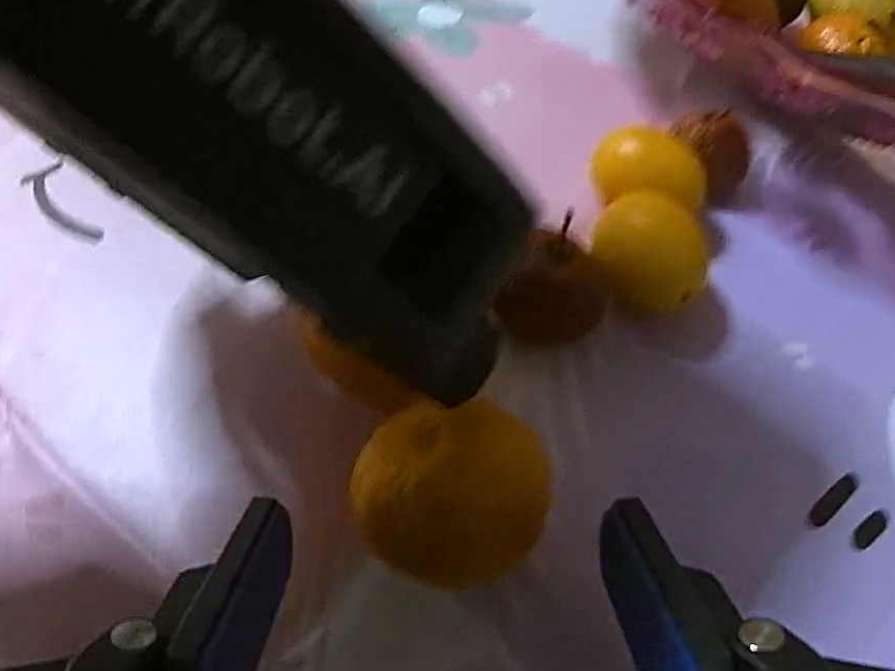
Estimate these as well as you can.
1. Measure the width of the small orange fruit at (451, 489) from the image. Report lengths in meters. Number only.
0.039
2. What depth does the camera see the small orange fruit at (451, 489) at? Report lengths in meters. Number only.
0.117
